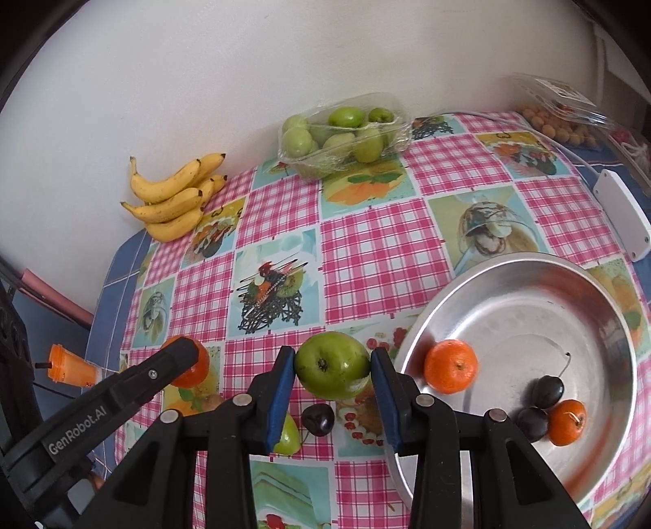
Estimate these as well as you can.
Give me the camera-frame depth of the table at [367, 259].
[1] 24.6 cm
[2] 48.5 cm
[1] 24.6 cm
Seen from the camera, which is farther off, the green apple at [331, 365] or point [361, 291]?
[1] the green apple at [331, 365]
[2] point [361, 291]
[2] point [361, 291]
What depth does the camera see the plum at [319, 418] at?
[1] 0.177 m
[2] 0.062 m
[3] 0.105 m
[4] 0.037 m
[1] 0.177 m
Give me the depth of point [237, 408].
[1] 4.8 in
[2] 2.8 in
[2] 2.8 in
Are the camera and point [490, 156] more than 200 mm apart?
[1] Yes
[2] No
[1] Yes
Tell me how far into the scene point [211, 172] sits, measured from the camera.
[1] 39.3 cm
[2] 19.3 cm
[1] 39.3 cm
